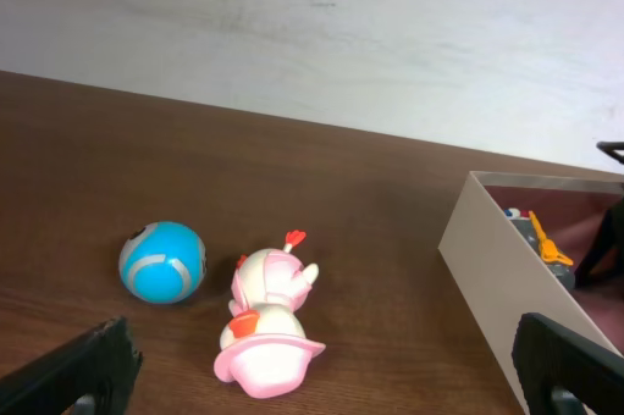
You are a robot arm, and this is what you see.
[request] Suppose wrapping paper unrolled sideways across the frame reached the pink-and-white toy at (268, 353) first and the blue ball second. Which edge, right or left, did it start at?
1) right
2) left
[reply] 1
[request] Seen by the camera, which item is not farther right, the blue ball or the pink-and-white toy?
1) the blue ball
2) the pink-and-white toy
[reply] 1
